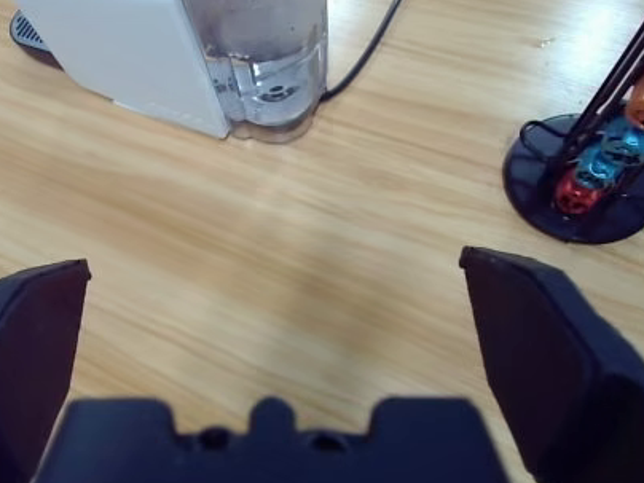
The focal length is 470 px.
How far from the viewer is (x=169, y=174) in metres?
0.416

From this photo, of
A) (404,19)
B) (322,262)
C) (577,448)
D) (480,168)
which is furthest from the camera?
(404,19)

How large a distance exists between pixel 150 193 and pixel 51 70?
0.193m

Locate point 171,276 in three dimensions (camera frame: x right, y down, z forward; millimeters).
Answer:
(-123, 28, 376)

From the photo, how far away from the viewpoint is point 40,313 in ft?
0.291

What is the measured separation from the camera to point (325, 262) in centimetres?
37.6

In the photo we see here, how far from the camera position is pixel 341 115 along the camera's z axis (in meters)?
0.432

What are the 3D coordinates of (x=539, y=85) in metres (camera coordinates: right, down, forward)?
(0.181, -0.130, 0.433)

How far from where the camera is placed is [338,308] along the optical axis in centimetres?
36.0

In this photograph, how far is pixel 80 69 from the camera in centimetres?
42.1

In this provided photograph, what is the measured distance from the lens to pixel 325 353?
1.136ft

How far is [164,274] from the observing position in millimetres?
377

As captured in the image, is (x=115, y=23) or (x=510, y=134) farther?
(x=510, y=134)

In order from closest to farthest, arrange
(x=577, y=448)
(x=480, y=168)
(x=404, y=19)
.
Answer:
1. (x=577, y=448)
2. (x=480, y=168)
3. (x=404, y=19)

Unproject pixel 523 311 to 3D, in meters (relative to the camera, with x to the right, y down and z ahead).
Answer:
(0.039, 0.014, 0.096)

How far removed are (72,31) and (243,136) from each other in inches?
6.16

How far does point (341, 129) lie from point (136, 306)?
0.231 metres

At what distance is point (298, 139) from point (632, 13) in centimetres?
31.2

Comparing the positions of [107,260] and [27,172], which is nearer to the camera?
[107,260]

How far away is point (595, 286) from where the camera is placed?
1.184 ft

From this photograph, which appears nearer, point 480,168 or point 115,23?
point 115,23

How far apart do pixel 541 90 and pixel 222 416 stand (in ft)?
1.221

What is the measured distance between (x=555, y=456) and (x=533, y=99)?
401 millimetres
